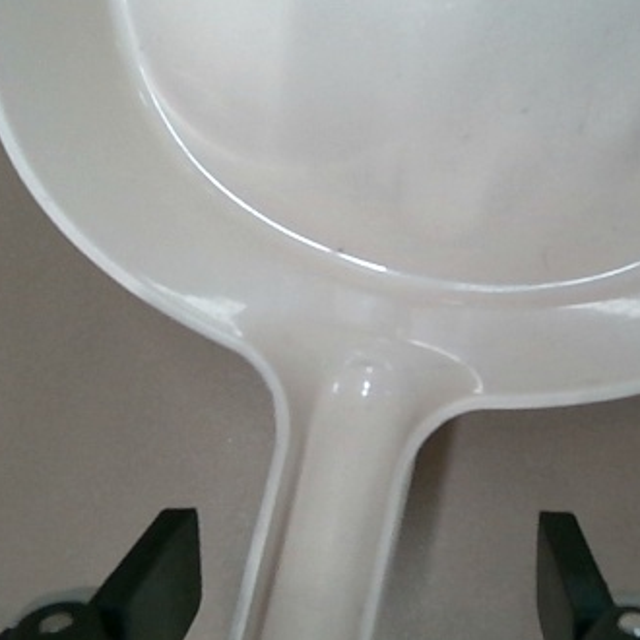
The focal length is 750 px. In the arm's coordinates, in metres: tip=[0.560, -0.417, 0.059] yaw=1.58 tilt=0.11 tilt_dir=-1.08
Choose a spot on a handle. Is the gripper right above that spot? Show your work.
Handle: at (353, 423)
Spot straight below the gripper: (378, 529)
Gap right in the image ~ -0.006 m
Gap up in the image ~ 0.026 m
Image right, in the arm's axes = (cos(yaw), sin(yaw)) = (cos(1.58), sin(1.58)) = (-0.009, 1.000)
Image up, in the arm's axes = (-sin(yaw), cos(yaw)) = (-1.000, -0.009)
Move = gap right * image right + gap up * image up = -0.006 * (-0.009, 1.000) + 0.026 * (-1.000, -0.009) = (-0.026, -0.006) m
Goal = tip + move = (0.560, -0.417) + (-0.026, -0.006) = (0.534, -0.423) m
Length of the move = sqrt((-0.026)**2 + (-0.006)**2) = 0.027 m
Lined up (within 0.02 m)? 0.027 >= 0.02, so no
